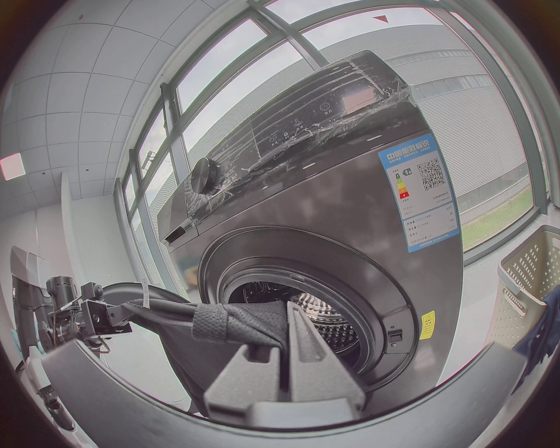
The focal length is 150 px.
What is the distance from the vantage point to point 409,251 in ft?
0.43

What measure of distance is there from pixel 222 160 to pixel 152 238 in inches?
109.03

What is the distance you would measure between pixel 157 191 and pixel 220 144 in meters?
2.32

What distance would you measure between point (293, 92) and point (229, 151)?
0.12 m

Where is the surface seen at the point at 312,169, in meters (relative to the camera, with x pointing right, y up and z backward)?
(0.035, 0.060, -0.159)

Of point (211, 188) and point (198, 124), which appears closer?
point (211, 188)

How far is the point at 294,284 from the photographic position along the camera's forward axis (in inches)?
8.14

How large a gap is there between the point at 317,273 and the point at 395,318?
5.12 inches

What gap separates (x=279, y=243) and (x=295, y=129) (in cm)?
14.5

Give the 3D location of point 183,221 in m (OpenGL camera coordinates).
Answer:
(-0.200, 0.006, -0.279)

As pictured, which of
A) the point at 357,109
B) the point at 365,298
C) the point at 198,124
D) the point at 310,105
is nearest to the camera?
the point at 357,109

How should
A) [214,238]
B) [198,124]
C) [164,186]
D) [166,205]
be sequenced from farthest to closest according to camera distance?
[164,186]
[198,124]
[166,205]
[214,238]

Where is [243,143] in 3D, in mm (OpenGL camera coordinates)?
(-50, 111, -190)

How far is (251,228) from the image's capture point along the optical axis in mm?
217

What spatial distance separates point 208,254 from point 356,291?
0.27m

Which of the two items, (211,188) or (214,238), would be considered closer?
(211,188)

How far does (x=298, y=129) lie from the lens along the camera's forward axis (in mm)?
150

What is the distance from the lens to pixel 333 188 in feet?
0.51

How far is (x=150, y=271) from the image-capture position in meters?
2.17

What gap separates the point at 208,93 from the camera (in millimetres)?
1062

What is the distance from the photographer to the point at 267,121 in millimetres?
170

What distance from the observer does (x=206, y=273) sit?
1.000 ft

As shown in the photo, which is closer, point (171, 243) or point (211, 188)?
point (211, 188)
